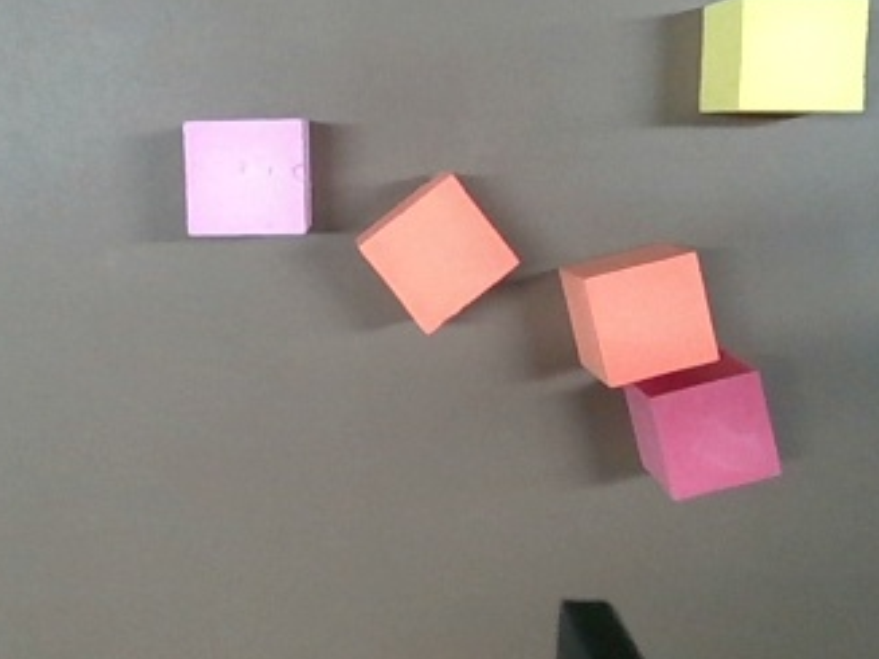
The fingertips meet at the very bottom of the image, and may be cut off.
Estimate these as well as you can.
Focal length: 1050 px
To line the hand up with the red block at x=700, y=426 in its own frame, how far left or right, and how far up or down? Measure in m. 0.213 meters right; 0.060 meters down
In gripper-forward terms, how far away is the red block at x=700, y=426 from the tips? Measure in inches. 15.2 inches
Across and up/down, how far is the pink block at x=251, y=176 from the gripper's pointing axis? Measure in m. 0.025 meters left; 0.073 meters up
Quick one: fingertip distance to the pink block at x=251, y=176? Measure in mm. 396 millimeters
